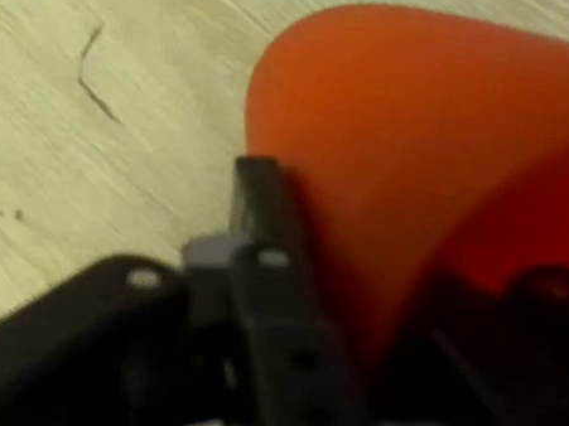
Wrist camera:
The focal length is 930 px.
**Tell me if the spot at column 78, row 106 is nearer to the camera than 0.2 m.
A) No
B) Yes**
A

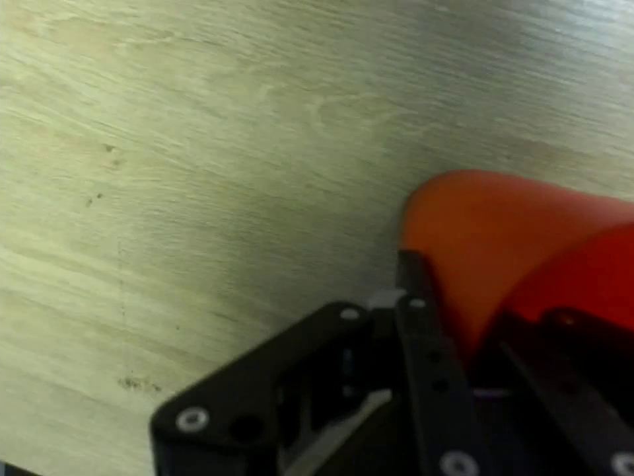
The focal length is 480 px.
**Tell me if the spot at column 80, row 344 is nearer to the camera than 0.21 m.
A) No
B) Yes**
A

